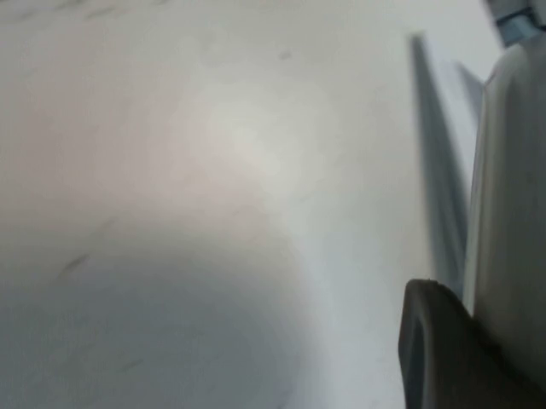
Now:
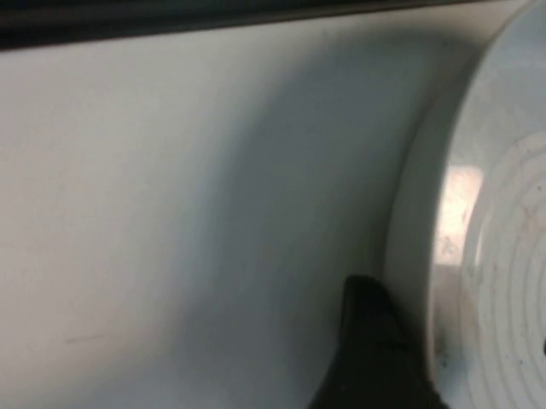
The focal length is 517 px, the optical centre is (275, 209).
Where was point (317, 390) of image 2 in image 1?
on the gripper
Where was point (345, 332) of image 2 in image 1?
on the gripper
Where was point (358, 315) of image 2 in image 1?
on the gripper
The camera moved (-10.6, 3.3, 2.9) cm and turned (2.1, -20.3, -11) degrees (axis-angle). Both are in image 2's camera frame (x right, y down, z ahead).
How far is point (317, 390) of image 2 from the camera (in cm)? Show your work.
Same point in image 1: it moves with the camera, so can't triangulate
Estimated depth ~ 6.8 cm
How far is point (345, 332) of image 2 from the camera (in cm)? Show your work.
Same point in image 1: it moves with the camera, so can't triangulate
Estimated depth ~ 8.9 cm
